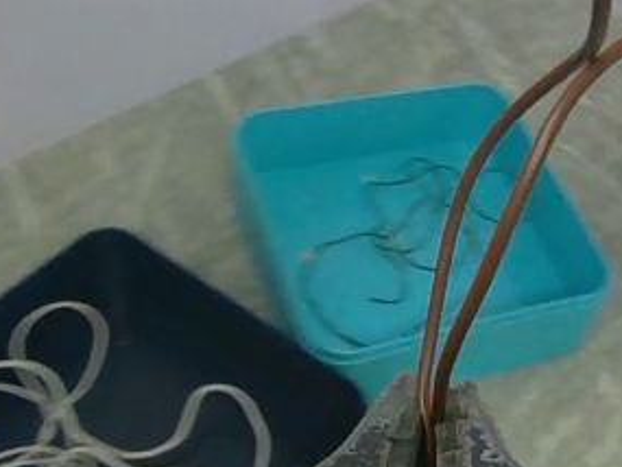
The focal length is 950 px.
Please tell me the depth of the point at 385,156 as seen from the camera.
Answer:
64.4 cm.
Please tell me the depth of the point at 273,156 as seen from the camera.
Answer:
62.0 cm.
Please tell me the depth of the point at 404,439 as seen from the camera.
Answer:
11.0 cm.
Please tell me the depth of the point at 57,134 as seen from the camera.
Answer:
64.1 cm.
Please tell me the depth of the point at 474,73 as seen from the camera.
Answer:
71.7 cm.
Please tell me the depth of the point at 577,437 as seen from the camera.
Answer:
52.0 cm.
